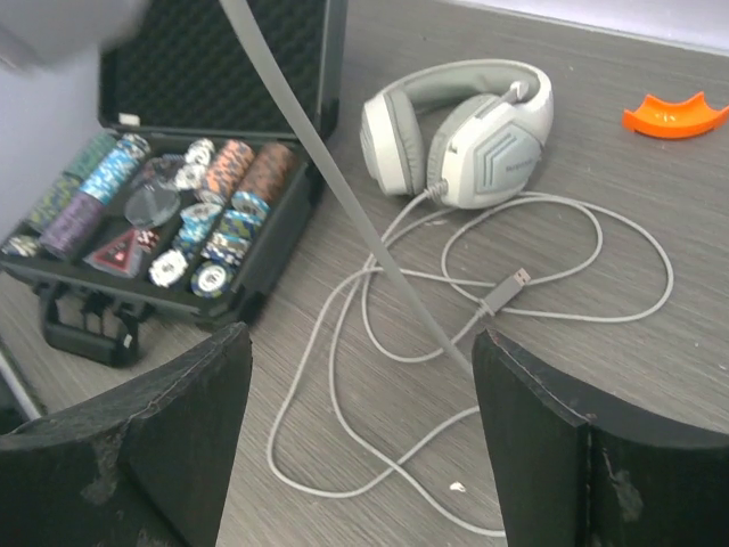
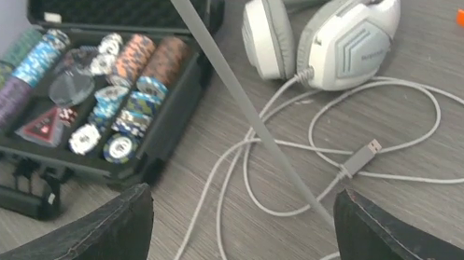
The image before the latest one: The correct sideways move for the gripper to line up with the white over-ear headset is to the right.
